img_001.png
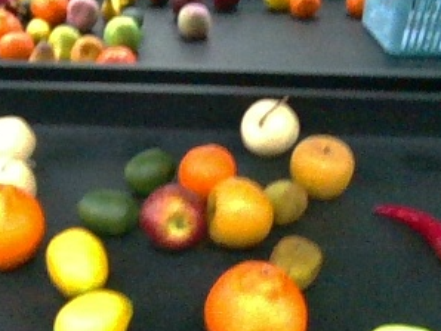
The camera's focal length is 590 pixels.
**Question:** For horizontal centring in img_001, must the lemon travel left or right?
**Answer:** right

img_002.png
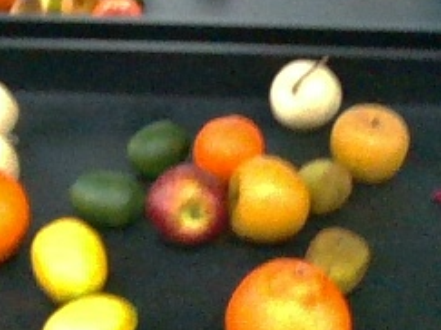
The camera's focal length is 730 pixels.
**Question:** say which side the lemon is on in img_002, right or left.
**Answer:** left

